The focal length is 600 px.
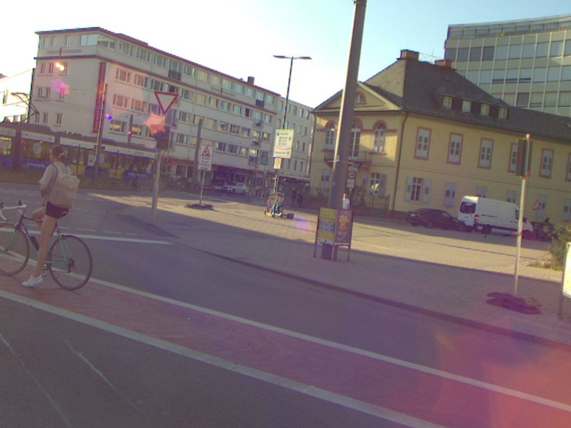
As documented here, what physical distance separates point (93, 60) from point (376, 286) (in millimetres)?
57711

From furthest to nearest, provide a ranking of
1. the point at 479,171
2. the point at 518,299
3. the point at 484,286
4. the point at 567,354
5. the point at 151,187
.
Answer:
the point at 479,171 → the point at 151,187 → the point at 484,286 → the point at 518,299 → the point at 567,354

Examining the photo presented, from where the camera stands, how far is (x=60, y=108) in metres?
64.5

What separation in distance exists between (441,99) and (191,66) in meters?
34.6

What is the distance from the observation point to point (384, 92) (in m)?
55.5

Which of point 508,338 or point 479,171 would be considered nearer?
point 508,338

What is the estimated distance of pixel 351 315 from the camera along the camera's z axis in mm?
9019

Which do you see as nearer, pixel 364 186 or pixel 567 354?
pixel 567 354

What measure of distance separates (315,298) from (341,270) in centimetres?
365

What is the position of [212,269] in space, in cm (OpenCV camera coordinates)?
(-140, 102, 1136)

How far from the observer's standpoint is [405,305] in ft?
34.0

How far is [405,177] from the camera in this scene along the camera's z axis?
52.8 metres

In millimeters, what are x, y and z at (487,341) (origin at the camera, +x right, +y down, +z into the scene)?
(2687, 1653, 8699)

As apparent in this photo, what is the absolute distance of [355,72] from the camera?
1515 cm

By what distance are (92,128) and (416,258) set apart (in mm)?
51370

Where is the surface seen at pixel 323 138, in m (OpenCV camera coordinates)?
(3.46, -7.02, 58.03)

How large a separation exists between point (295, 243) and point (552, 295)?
7.65m

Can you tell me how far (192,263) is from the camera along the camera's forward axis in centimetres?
1184

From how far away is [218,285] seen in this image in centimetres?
965

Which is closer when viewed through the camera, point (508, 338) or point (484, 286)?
point (508, 338)

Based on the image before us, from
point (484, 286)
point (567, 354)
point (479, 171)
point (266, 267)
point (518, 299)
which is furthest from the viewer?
point (479, 171)

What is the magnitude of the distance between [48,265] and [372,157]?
47834 millimetres

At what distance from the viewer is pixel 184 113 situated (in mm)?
77047
